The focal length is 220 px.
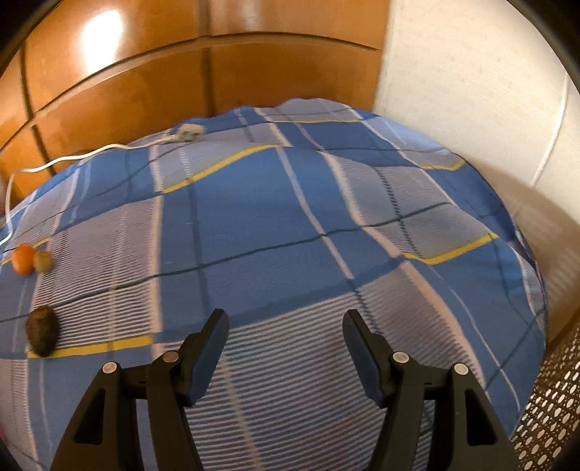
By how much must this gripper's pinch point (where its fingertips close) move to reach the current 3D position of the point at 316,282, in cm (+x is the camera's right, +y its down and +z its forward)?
(1.9, -1.7, 1.4)

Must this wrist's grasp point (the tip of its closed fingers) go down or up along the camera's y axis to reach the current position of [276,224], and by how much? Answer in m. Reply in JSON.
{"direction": "up", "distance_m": 0.059}

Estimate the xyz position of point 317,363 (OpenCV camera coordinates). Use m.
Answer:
(0.018, 0.060, 0.110)

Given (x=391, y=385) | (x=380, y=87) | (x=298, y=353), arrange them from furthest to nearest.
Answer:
(x=380, y=87), (x=298, y=353), (x=391, y=385)

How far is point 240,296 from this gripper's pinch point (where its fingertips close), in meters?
0.031

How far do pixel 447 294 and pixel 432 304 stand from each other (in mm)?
16

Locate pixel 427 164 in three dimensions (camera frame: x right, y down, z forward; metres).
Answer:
(0.212, -0.132, 0.264)

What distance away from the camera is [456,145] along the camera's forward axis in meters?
0.282

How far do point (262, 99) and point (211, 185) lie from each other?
284 millimetres

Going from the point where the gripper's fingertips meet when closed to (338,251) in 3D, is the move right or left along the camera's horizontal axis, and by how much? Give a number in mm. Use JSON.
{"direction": "right", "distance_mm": 37}

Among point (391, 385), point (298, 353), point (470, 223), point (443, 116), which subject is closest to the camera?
point (391, 385)

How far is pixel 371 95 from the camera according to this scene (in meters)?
0.408

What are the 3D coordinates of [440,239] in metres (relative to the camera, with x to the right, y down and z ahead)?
(0.138, -0.012, 0.162)

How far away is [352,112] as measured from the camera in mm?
346

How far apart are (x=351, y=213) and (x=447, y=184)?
188 millimetres

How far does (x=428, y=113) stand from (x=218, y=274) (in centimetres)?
47.1

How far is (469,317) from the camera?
0.107 m

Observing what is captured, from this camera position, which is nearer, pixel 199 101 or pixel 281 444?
pixel 281 444

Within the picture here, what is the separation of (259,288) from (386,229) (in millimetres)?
117

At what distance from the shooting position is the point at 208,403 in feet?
0.302

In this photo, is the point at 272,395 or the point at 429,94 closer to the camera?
the point at 272,395

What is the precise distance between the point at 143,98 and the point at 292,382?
45.3 centimetres

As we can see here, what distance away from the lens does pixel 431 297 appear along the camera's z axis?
115 mm

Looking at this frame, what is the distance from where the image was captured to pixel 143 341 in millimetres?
110

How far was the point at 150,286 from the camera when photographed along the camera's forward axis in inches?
5.32

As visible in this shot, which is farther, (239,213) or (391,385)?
(239,213)

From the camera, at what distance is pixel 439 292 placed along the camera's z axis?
0.116 m
